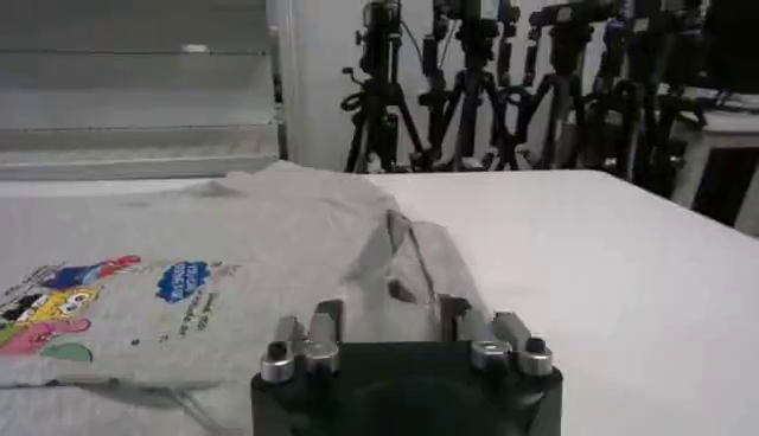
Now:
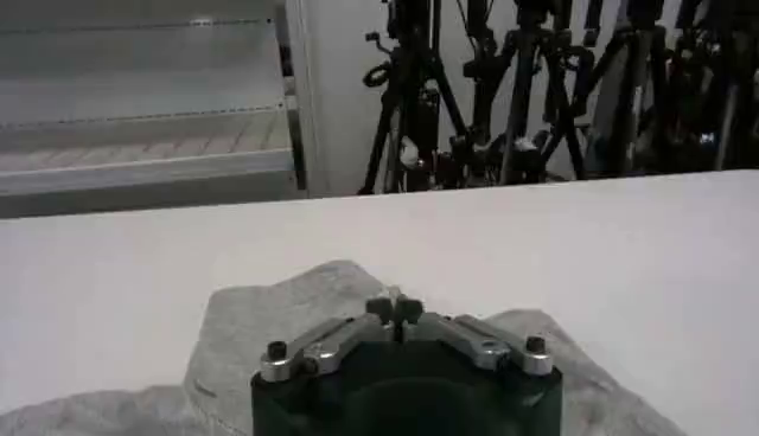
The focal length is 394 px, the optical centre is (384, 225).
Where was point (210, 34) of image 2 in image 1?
[209, 62]
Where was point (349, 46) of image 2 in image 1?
[329, 77]
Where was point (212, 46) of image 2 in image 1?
[213, 72]
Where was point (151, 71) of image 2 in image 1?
[159, 90]
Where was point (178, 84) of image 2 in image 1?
[184, 101]
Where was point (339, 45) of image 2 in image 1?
[321, 76]
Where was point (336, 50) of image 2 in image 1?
[318, 80]
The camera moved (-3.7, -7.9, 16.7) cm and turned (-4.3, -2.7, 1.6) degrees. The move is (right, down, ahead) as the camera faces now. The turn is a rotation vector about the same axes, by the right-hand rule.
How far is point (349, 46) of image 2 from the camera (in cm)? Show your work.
In image 1: (329, 77)
Lens distortion: small
Corrected for the turn = (329, 77) rotated by (4.3, 2.7, -1.6) degrees = (342, 45)
Parallax in x = 342 - 349 = -7 px, too small to triangulate
Estimated depth: about 113.8 cm
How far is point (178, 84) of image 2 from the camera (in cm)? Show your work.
In image 1: (184, 101)
Lens distortion: small
Corrected for the turn = (184, 101) rotated by (4.3, 2.7, -1.6) degrees = (198, 76)
Parallax in x = 198 - 178 = 20 px
Pixels from centre = 198 - 384 = -186 px
Depth = (focal length * move right - pixels from centre * move ahead) / parallax = (394 * (-3.7) - (-186) * 16.7) / 20 = (-1457.8 - (-3106.2)) / 20 = 1648.4 / 20 = 82.4 cm
